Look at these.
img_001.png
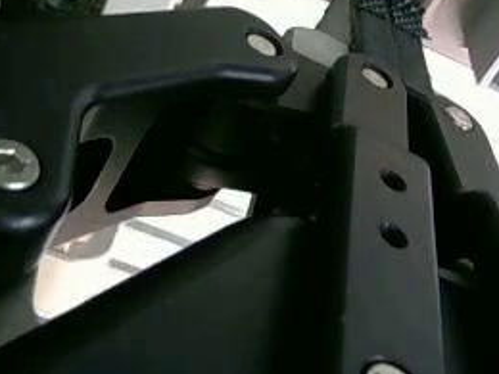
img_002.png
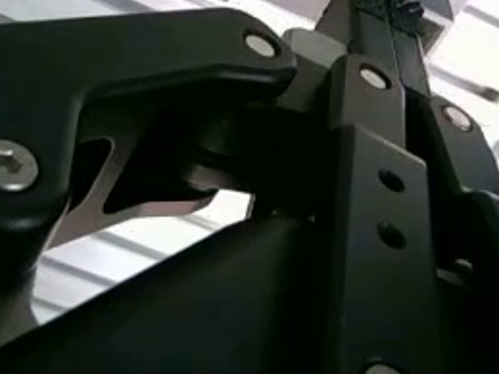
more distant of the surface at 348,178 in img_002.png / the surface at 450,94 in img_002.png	The surface at 450,94 in img_002.png.
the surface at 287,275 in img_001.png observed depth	8 centimeters.
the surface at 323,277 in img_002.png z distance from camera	8 centimeters.
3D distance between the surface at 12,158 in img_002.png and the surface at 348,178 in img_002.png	4 centimeters.
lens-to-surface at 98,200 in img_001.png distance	10 centimeters.
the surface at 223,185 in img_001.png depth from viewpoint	11 centimeters.
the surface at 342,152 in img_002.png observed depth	10 centimeters.
